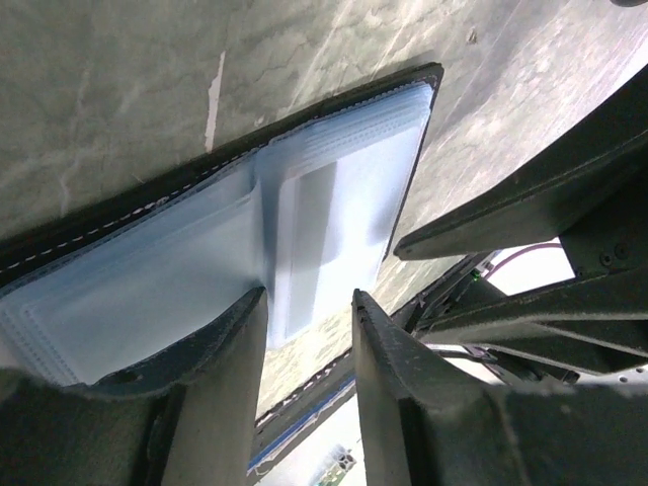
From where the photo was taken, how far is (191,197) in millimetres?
102

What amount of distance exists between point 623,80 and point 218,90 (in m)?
0.631

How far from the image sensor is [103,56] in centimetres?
7.4

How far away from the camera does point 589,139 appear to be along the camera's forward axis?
139 millimetres

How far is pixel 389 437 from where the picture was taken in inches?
2.66

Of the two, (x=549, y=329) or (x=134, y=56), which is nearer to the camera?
(x=134, y=56)

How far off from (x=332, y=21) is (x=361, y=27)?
0.043 ft

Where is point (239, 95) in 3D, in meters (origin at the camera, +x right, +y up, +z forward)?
(-0.019, 0.034, 0.101)

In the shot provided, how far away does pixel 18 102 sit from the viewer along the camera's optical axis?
0.068 m

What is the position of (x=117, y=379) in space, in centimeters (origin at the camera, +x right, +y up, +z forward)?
(-3.5, -2.3, 7.4)

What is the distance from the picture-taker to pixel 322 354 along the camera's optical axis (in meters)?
0.285

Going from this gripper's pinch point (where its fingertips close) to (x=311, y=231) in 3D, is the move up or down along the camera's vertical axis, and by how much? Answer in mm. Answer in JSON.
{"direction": "up", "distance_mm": 22}

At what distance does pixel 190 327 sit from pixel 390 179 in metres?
0.081

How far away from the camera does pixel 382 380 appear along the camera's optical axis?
3.05 inches

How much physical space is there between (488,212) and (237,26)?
0.102m

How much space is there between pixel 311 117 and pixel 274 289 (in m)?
0.056

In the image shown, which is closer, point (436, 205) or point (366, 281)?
point (366, 281)

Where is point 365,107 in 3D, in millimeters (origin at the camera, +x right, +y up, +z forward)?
(12, 40, 128)

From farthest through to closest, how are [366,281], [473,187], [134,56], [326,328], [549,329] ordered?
[473,187] → [326,328] → [366,281] → [549,329] → [134,56]

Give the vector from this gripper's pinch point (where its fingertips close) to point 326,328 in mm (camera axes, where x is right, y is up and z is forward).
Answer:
(7, -32, 106)

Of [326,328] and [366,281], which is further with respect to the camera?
[326,328]

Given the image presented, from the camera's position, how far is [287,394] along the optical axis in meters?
0.278

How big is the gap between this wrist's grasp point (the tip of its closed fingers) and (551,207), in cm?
9.2

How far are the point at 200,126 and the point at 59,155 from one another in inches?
1.18

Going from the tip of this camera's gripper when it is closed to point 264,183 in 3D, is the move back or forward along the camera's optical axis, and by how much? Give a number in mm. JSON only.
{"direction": "back", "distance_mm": 36}

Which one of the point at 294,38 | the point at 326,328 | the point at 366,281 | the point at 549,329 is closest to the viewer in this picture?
the point at 294,38

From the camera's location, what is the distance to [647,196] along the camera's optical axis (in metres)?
0.149
